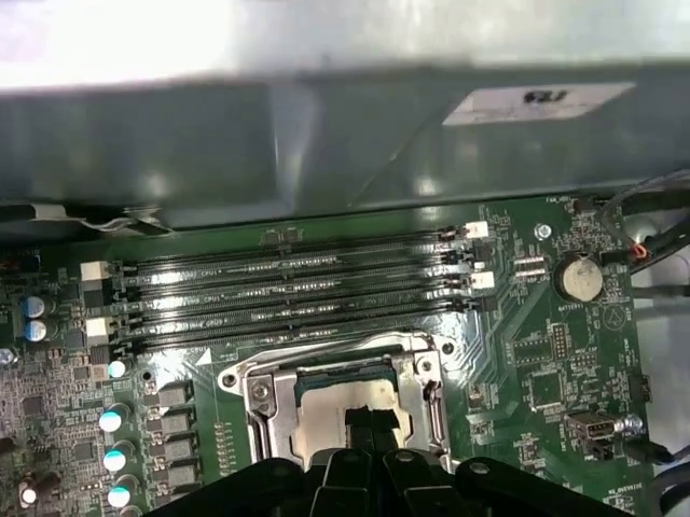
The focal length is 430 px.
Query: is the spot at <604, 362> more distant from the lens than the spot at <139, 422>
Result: yes
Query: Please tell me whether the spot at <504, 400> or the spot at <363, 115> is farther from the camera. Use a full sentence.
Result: Of the pair the spot at <504, 400> and the spot at <363, 115>, the one farther out is the spot at <504, 400>.
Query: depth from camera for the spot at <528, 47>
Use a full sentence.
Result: From where the picture was taken, the spot at <528, 47> is about 0.063m away.
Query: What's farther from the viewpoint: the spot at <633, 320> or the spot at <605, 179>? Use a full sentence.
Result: Of the spot at <633, 320> and the spot at <605, 179>, the one farther from the camera is the spot at <633, 320>.
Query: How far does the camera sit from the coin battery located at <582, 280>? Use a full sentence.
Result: The picture puts the coin battery located at <582, 280> at a depth of 0.195m.
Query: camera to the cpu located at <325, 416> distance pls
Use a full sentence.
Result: The distance from the camera to the cpu located at <325, 416> is 0.175m.
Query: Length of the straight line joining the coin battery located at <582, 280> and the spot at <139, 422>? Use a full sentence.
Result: The estimated distance from the spot at <139, 422> to the coin battery located at <582, 280> is 0.202m.
